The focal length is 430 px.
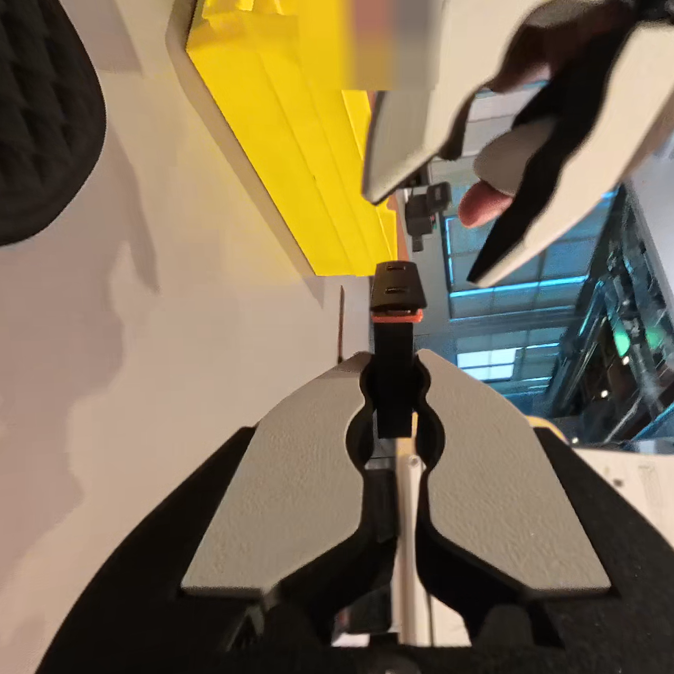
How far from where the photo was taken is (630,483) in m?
0.500

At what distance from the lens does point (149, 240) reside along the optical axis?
0.270 m

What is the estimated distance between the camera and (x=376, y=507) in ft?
1.451

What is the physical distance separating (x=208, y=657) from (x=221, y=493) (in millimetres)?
29

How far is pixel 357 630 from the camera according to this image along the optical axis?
34.4 centimetres

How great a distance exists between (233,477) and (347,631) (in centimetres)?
35.1

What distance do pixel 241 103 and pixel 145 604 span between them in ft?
1.223

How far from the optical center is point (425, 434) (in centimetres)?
9.9

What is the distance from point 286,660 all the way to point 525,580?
3.5cm

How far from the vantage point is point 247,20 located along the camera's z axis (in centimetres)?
31.1

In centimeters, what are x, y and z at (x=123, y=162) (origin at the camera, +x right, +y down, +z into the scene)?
(-11.0, -8.9, 26.1)

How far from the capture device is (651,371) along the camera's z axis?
4.018 meters

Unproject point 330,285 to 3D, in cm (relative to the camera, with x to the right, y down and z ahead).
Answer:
(-0.1, -6.3, 61.4)

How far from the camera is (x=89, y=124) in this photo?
21.8 cm
